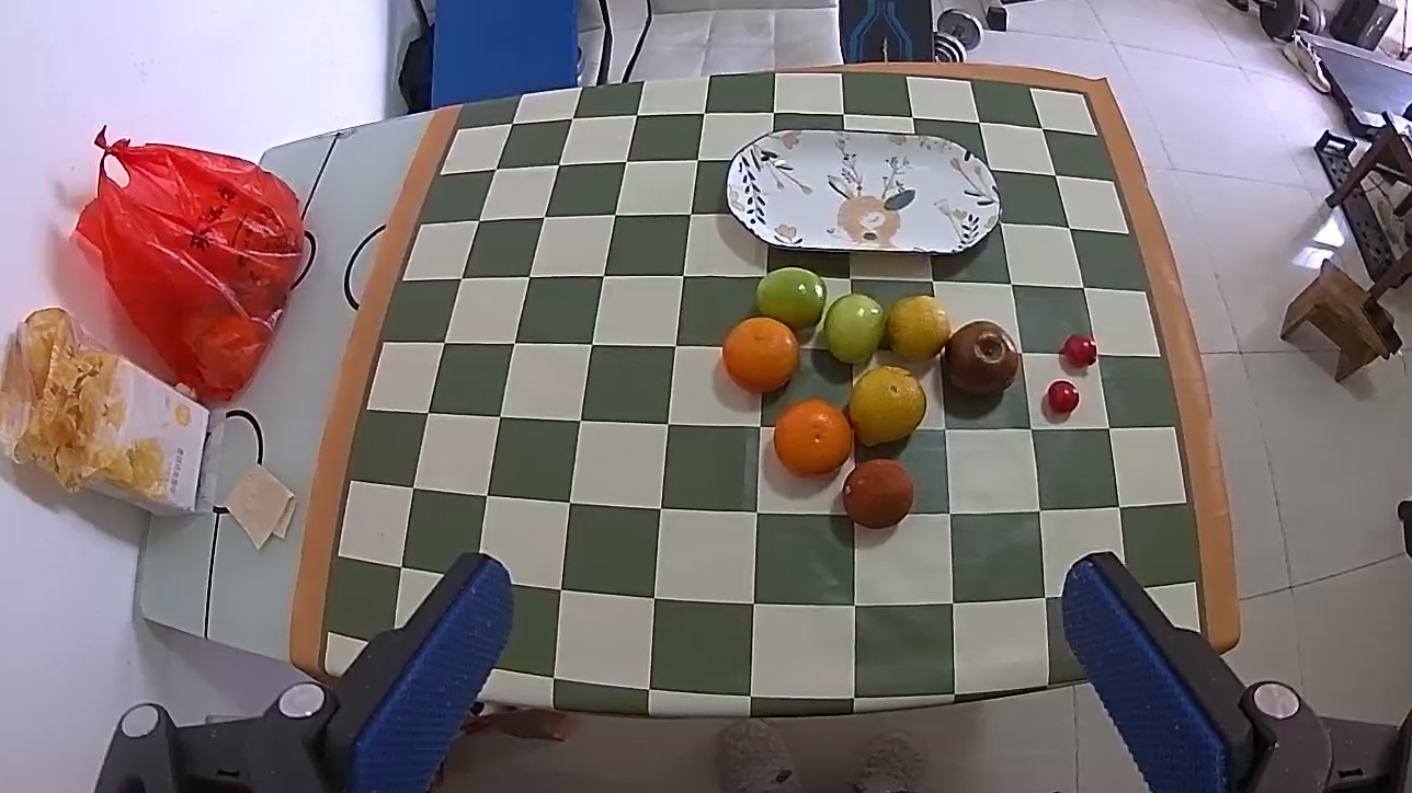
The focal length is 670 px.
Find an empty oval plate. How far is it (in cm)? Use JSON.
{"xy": [865, 190], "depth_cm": 69.5}
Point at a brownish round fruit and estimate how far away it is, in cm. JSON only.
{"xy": [879, 494], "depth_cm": 51.3}
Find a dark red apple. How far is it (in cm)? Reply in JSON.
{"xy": [980, 357], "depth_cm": 55.5}
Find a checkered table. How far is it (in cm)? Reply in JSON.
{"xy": [605, 636], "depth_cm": 50.8}
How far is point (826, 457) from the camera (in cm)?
53.7
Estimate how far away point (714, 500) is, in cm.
56.0
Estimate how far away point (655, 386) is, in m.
0.605
